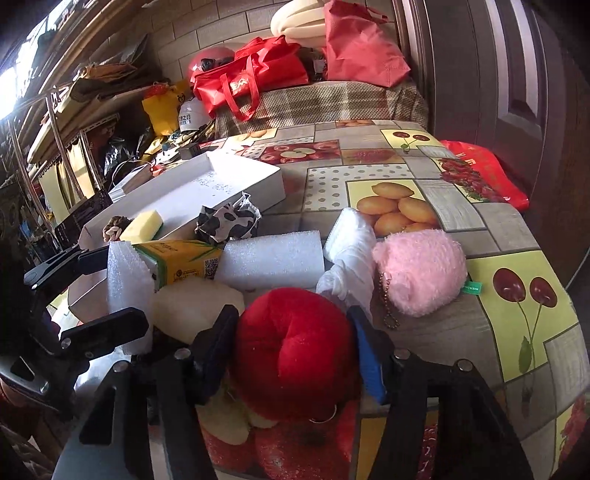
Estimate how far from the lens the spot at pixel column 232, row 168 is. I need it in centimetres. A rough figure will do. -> 35
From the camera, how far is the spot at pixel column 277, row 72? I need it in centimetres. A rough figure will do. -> 56
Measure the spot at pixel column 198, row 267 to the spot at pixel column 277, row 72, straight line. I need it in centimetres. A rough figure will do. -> 70
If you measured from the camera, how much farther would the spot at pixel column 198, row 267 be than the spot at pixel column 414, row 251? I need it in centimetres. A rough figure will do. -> 4
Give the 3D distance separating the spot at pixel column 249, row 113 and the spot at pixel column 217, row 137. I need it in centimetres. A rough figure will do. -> 18
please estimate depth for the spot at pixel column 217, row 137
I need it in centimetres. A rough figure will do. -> 75
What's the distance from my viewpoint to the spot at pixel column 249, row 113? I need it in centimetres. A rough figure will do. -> 65
